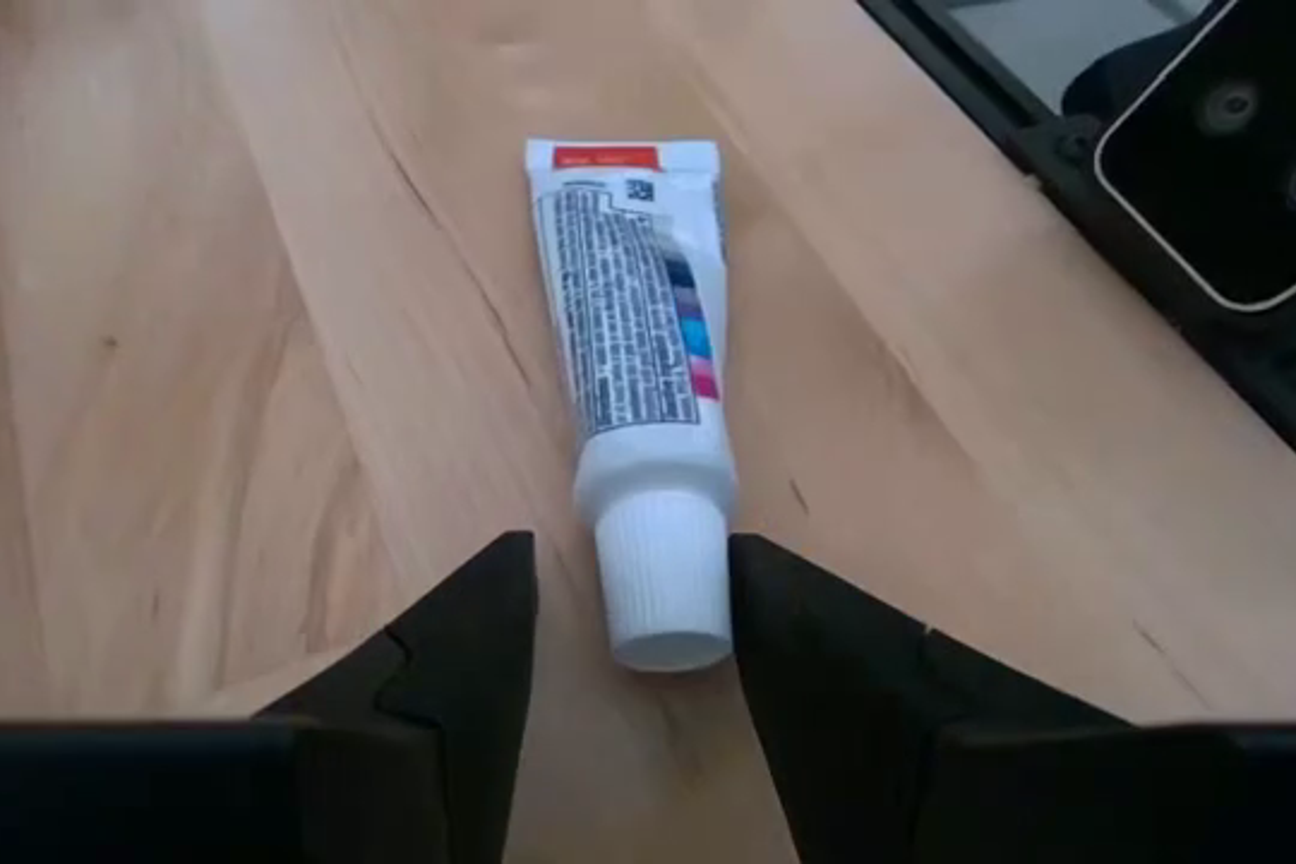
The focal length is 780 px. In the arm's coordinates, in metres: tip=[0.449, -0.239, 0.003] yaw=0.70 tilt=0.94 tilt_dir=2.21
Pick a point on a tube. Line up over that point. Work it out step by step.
Tube: at (622, 193)
Spot straight below the gripper: (634, 574)
Offset right in the image: about -0.001 m
Offset up in the image: about 0.064 m
Image right, in the arm's axes = (cos(yaw), sin(yaw)) = (cos(0.70), sin(0.70)) = (0.765, 0.644)
Image up, in the arm's axes = (-sin(yaw), cos(yaw)) = (-0.644, 0.765)
Move = offset right * image right + offset up * image up = -0.001 * (0.765, 0.644) + 0.064 * (-0.644, 0.765) = (-0.042, 0.048) m
Target = tip + move = (0.449, -0.239) + (-0.042, 0.048) = (0.407, -0.191) m
Distance to move = sqrt((-0.042)^2 + 0.048^2) = 0.064 m
Lined up before the move (within 0.02 m)? 0.064 >= 0.02, so no
